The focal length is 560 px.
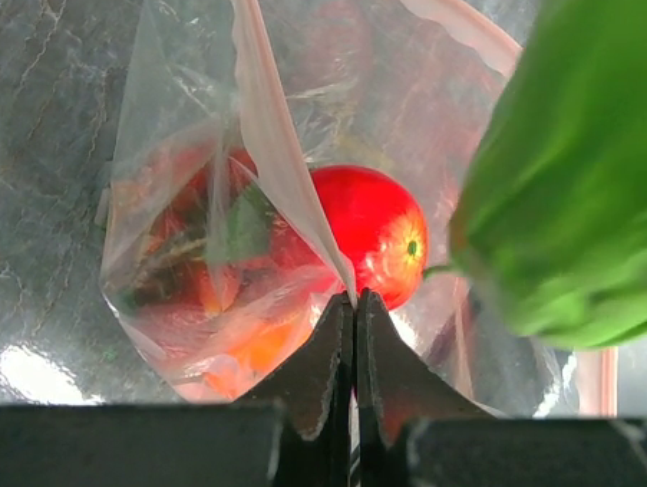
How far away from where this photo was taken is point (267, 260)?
11.31 inches

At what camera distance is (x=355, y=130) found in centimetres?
44.5

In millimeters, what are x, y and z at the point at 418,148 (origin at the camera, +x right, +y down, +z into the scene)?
(79, -79, 463)

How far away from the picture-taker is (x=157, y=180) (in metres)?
0.381

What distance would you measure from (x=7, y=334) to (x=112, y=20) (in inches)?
8.54

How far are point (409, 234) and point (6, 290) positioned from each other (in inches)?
10.43

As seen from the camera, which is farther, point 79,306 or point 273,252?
point 79,306

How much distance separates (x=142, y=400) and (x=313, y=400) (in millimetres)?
355

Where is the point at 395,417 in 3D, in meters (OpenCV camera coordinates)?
(0.010, 0.023, 0.074)

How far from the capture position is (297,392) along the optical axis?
8.5cm

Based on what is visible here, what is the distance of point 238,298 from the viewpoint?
301 millimetres

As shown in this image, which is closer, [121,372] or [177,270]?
[177,270]

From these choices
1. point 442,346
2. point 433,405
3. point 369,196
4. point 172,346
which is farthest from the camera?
point 442,346

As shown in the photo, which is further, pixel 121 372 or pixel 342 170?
pixel 121 372

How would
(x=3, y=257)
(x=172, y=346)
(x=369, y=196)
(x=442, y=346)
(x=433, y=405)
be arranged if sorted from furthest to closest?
(x=442, y=346), (x=3, y=257), (x=172, y=346), (x=369, y=196), (x=433, y=405)

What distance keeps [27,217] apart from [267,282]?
187 millimetres

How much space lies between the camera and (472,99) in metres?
0.480

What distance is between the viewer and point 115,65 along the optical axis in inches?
15.30

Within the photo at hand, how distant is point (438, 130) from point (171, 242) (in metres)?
0.243

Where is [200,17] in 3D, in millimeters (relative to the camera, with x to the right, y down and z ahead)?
(-87, -160, 402)

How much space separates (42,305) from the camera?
1.243 ft

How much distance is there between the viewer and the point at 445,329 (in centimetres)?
47.1

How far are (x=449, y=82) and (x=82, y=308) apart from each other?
33.5cm
